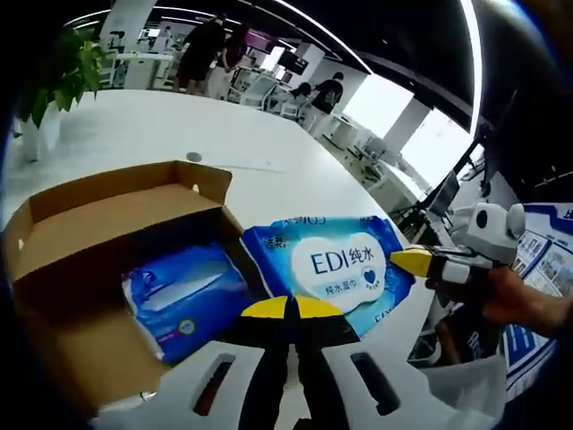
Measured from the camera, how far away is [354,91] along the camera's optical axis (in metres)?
4.639

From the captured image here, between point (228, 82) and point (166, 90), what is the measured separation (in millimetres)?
913

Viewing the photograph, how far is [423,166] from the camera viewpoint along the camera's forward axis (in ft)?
11.908

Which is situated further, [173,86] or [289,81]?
[289,81]

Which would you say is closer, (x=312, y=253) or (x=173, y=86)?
(x=312, y=253)

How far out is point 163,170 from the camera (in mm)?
251

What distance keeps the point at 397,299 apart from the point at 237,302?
168 millimetres

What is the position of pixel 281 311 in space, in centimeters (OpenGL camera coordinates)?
(-0.6, -5.1, -9.1)

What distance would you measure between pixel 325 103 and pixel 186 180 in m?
3.692

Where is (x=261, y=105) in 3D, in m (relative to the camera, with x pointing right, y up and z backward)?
(-0.453, 1.556, -2.381)

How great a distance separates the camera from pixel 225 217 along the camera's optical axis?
19.4 cm

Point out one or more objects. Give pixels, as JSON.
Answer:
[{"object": "brown cardboard shoe box", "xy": [81, 210]}]

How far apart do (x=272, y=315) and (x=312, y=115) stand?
3870 millimetres

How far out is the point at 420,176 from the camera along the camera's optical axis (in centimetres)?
365.8

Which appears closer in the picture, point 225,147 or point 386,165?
point 225,147

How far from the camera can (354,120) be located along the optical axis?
4701 mm

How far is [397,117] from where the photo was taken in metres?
3.901

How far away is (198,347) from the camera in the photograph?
0.128 meters
